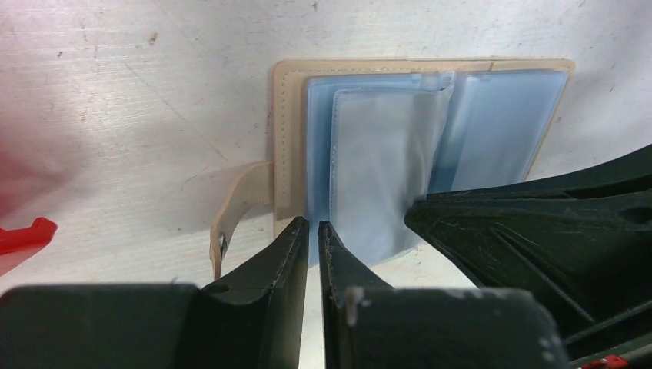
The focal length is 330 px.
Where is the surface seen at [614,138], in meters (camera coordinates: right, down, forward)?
(0.202, -0.035, 0.229)

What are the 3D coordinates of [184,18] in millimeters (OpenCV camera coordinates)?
(-44, -54, 104)

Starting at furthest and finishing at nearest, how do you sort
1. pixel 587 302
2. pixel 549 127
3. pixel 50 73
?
pixel 549 127
pixel 587 302
pixel 50 73

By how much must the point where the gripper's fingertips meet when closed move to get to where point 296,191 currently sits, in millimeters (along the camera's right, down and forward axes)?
(-8, -15, 3)

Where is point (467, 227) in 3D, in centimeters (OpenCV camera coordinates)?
(6.1, 1.7, 14.1)

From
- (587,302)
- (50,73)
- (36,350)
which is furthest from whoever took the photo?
(587,302)

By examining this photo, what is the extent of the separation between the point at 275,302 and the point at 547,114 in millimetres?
191

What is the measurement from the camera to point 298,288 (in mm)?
118

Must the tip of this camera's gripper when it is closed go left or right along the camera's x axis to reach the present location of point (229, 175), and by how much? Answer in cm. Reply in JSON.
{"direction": "left", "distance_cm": 3.5}

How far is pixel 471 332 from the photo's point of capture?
0.030 metres

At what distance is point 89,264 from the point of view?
140mm

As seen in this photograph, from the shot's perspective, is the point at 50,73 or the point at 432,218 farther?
the point at 432,218

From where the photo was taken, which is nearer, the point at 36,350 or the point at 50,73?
the point at 36,350

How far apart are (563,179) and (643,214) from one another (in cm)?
3.2

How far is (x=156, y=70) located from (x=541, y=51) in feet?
0.571

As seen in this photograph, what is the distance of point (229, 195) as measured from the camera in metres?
0.141

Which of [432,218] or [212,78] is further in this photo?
[432,218]

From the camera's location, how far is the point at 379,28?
0.128 metres

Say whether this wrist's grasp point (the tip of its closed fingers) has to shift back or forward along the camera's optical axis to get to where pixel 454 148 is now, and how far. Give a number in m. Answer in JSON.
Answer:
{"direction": "forward", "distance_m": 0.020}

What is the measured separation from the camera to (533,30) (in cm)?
15.4

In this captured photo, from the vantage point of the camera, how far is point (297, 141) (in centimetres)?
13.9

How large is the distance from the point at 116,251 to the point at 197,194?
0.043 meters

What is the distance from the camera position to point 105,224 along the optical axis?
132 millimetres

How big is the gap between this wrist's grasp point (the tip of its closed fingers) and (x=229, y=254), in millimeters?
46

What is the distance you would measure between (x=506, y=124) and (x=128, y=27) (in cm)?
17.3

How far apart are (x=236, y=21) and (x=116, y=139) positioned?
59 mm

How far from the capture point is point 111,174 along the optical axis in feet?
0.401
